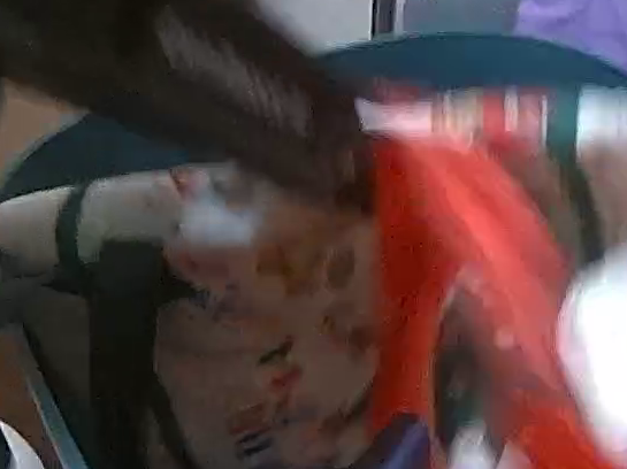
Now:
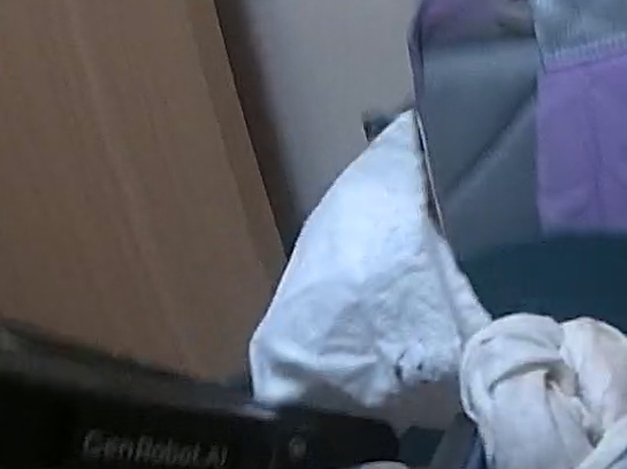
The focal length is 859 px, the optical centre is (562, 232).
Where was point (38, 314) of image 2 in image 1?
out of view
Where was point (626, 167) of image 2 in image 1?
out of view
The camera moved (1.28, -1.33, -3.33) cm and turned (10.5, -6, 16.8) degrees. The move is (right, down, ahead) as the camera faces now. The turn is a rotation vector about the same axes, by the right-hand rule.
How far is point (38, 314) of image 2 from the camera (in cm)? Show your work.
In image 1: out of view, so can't triangulate
Depth ≈ 90.7 cm
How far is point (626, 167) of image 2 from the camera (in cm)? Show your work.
In image 1: out of view, so can't triangulate
Depth ≈ 38.8 cm
